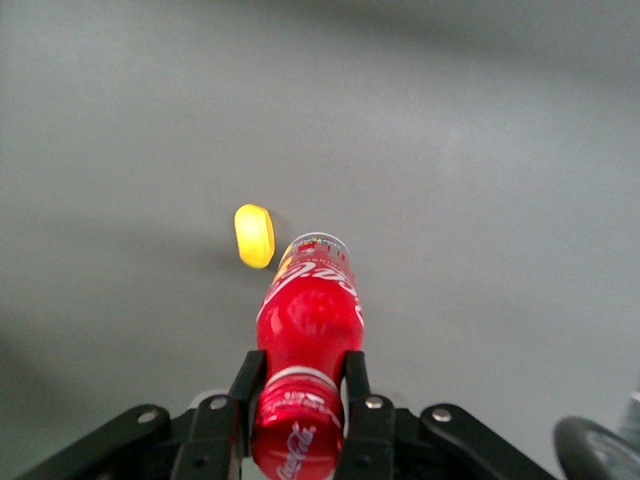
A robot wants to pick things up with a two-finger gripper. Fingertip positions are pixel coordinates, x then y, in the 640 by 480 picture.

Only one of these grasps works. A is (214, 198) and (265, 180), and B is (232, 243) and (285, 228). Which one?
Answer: B

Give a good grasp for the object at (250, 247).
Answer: [[234, 237], [282, 230]]

